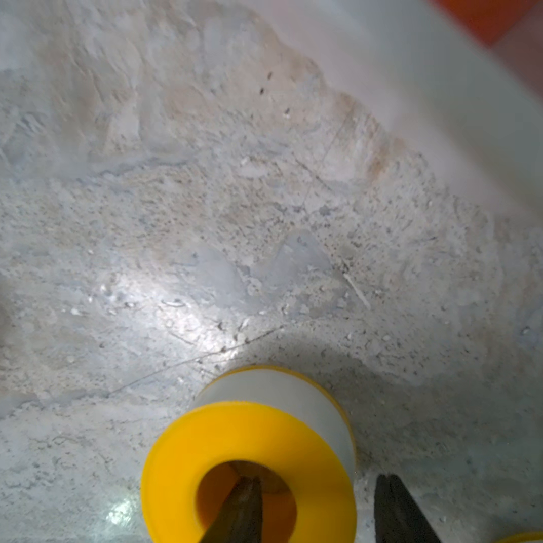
distance from fingertips to the yellow roll at <265, 425>: 1.1 inches
